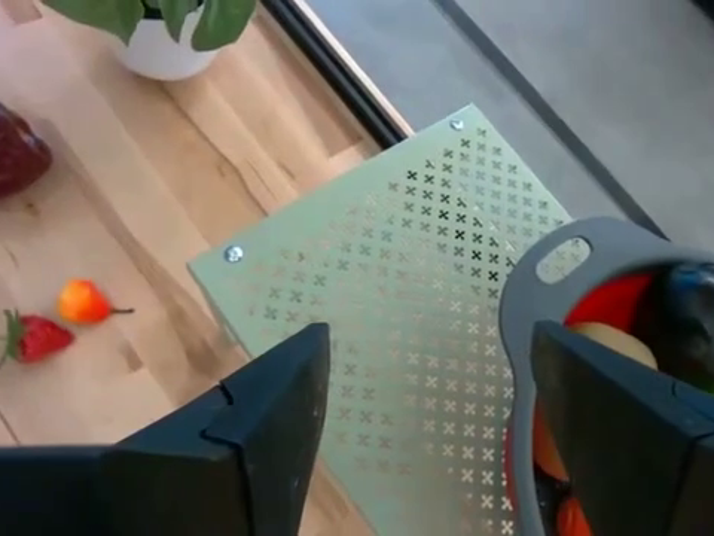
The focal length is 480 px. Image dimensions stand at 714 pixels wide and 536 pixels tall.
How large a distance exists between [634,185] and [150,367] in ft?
5.777

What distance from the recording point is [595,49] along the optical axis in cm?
186.4

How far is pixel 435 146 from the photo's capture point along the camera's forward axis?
0.314 meters

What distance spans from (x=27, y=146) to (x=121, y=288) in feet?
0.385

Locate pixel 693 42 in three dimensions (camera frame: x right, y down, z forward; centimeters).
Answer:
(148.3, -99.4, 200.0)

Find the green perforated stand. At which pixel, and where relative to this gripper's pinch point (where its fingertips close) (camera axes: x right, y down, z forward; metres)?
(399, 298), offset (0.005, -0.001, 0.165)

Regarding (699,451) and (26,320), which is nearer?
(699,451)

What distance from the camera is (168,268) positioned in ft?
1.288

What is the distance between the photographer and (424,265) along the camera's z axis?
283mm

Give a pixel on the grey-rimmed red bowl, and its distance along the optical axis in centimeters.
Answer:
(577, 253), 21.2 centimeters

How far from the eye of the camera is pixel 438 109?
5.261 feet

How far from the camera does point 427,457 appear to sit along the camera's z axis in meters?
0.245

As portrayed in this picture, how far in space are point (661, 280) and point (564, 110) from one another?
1.727 m

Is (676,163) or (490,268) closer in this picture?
(490,268)

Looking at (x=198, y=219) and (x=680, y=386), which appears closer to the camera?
(x=680, y=386)

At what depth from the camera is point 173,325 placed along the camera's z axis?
37.9 cm

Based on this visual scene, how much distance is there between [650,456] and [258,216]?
0.385 metres

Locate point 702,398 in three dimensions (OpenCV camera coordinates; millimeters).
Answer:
(49, 19, 65)

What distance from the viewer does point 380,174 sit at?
299 millimetres
